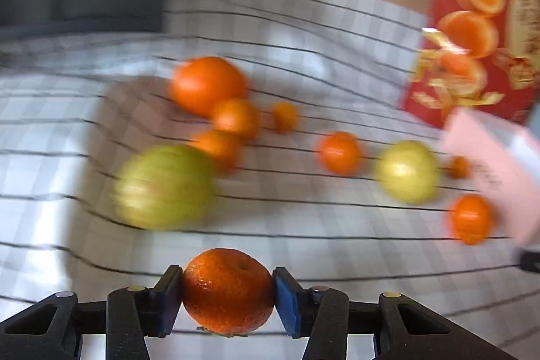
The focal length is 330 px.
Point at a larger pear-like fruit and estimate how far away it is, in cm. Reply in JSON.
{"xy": [164, 186], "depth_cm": 19.8}
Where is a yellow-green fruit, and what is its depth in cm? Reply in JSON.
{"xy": [406, 172], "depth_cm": 25.7}
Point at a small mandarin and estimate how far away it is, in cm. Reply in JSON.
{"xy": [227, 290], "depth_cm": 12.5}
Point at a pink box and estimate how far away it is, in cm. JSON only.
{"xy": [504, 178], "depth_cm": 25.4}
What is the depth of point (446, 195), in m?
0.308
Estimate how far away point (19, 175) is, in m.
0.221
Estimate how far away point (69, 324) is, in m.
0.076
